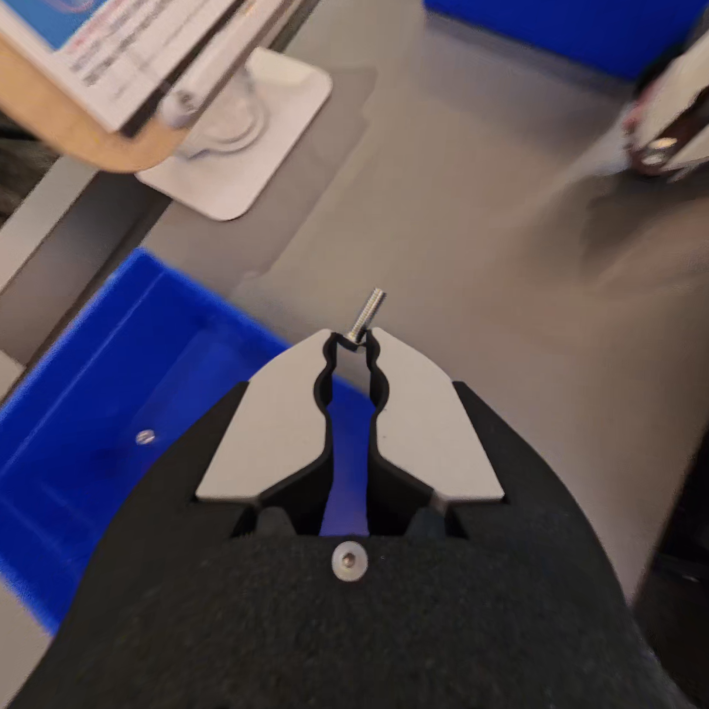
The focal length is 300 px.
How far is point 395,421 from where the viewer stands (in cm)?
8.0

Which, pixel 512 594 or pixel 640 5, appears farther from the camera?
pixel 640 5

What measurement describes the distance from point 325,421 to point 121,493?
314mm

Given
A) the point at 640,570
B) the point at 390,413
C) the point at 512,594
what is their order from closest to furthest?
1. the point at 512,594
2. the point at 390,413
3. the point at 640,570

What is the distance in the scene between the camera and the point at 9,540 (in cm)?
19.7

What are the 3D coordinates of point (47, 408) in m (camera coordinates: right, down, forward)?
(-0.235, 0.042, 0.228)

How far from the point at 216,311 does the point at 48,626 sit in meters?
0.218

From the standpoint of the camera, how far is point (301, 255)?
1.057 feet

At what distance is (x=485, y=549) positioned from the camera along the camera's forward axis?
50 mm

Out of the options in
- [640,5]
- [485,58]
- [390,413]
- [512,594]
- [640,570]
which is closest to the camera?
[512,594]

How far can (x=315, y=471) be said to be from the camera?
0.068 m

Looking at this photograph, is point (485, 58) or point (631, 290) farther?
point (485, 58)

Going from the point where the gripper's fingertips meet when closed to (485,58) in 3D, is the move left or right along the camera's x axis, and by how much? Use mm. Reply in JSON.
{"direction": "right", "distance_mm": 154}

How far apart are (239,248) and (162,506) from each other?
0.321 meters

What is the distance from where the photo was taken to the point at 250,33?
0.702ft

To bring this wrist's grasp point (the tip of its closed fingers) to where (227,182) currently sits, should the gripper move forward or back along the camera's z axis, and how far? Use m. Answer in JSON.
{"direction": "forward", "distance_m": 0.203}

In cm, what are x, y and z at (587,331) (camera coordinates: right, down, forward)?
(21.7, -2.2, 27.7)

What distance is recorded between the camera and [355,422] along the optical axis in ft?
0.914

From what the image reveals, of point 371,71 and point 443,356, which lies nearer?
point 443,356

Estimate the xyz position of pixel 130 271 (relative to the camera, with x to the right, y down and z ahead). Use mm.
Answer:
(-167, -62, 222)

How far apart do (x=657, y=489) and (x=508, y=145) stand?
357 millimetres

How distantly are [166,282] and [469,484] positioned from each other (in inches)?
10.82

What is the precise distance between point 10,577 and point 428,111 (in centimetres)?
53.4

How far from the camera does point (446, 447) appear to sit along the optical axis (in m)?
0.073

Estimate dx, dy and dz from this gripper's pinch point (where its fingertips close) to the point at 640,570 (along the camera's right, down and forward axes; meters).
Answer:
(0.228, 0.181, 0.093)

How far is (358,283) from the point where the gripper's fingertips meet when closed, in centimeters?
17.8

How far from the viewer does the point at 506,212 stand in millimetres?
308
